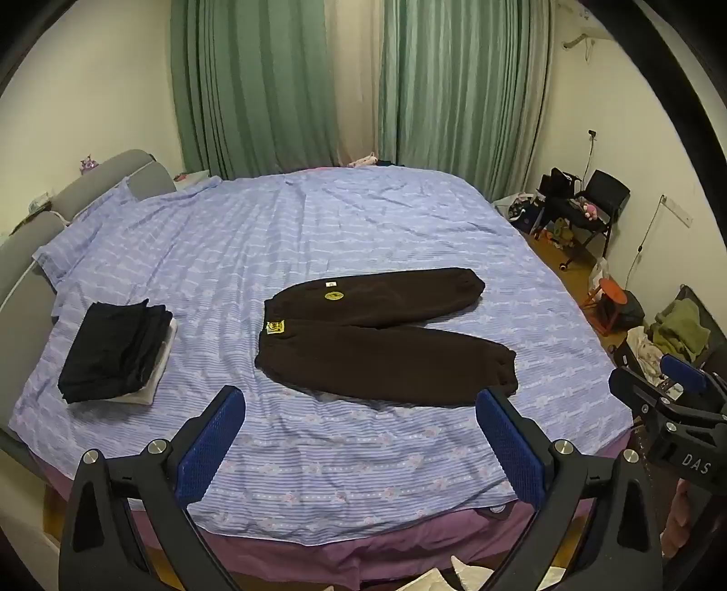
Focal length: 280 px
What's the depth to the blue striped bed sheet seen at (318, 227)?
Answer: 898 millimetres
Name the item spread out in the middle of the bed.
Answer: A pair of dark brown pants.
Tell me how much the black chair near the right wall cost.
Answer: I can't tell what the chair cost from a photo.
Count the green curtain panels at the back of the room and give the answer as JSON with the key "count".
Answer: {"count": 2}
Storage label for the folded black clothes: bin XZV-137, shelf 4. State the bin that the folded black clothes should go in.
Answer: The folded black clothes should go in bin XZV-137.
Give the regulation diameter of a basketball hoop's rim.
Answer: 18 inches (about 46 cm).
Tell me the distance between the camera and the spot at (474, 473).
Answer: 391 millimetres
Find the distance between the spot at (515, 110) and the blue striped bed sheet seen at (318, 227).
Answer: 2306 millimetres
